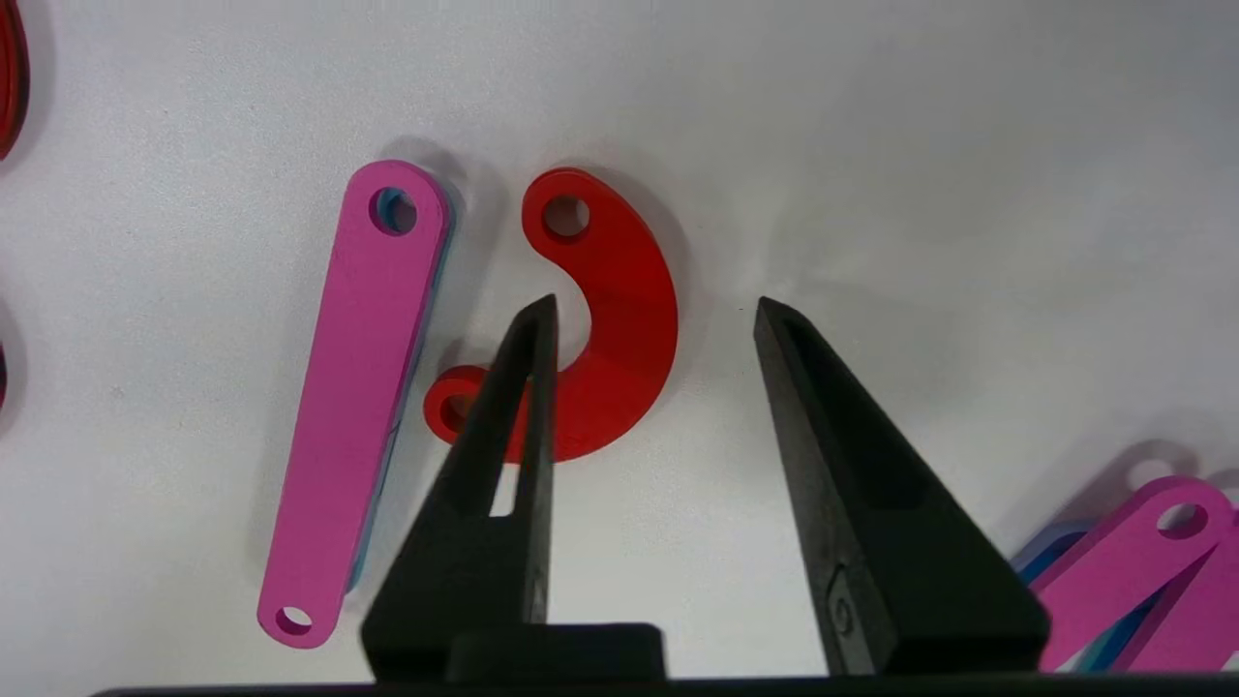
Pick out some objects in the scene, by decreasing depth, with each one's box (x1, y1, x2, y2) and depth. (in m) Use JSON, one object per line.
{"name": "pink plastic strip", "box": [1112, 527, 1239, 672], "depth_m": 0.143}
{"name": "pink plastic strip", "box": [1030, 476, 1232, 671], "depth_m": 0.138}
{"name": "red curved plastic piece", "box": [423, 168, 678, 462], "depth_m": 0.128}
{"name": "pink plastic strip", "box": [257, 161, 449, 649], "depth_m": 0.127}

